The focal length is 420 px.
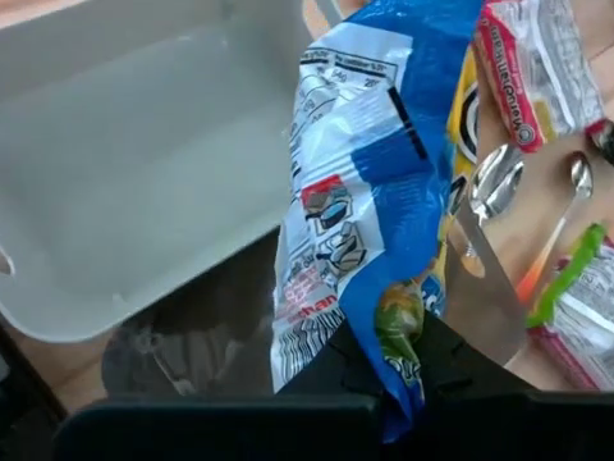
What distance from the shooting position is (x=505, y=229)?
1.094 feet

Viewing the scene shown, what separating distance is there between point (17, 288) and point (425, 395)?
24.3 centimetres

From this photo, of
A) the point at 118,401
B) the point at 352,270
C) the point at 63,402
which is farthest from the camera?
the point at 63,402

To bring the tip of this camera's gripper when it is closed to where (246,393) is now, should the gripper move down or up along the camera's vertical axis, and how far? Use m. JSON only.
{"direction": "down", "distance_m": 0.085}

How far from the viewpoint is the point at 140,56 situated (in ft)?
0.857

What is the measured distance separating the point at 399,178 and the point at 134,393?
23.1cm

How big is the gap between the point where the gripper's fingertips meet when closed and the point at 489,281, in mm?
170

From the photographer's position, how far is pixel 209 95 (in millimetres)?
272

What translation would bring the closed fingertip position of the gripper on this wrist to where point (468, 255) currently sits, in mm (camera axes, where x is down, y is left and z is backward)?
(-4, -83, -145)

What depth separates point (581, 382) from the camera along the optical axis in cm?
31.5

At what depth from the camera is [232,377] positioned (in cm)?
26.8

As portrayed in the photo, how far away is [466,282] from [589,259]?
139 millimetres

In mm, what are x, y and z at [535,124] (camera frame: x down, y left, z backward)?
(-82, -177, -306)

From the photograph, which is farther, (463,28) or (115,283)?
(115,283)

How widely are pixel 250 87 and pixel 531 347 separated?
30.1 centimetres

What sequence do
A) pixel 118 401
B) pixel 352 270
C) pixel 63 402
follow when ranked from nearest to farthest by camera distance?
pixel 118 401 < pixel 352 270 < pixel 63 402

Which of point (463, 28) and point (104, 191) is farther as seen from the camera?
point (104, 191)

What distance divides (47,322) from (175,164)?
0.112 m

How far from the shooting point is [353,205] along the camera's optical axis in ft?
0.261

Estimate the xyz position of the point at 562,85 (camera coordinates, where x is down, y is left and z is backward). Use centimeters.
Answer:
(-11.8, -20.7, -31.8)

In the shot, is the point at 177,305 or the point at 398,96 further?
the point at 177,305

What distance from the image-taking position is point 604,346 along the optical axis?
294mm

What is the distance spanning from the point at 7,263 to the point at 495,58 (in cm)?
35.4

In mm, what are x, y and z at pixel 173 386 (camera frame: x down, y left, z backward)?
(94, 80, -255)

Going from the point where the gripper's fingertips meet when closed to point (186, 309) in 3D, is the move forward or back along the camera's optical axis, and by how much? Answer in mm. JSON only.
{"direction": "forward", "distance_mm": 155}

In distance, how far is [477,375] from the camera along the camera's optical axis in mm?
60

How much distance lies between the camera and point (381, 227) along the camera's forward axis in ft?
0.249
